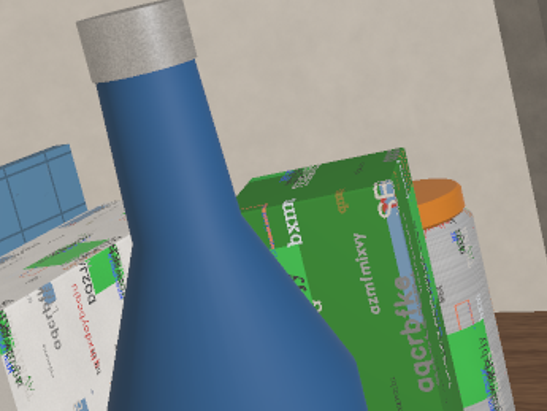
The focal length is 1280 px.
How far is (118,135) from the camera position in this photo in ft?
1.16

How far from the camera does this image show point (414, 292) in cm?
48.7

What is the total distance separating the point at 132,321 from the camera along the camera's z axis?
0.36 meters

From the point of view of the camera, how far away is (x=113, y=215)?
1.798 feet

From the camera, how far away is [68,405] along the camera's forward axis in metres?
0.45
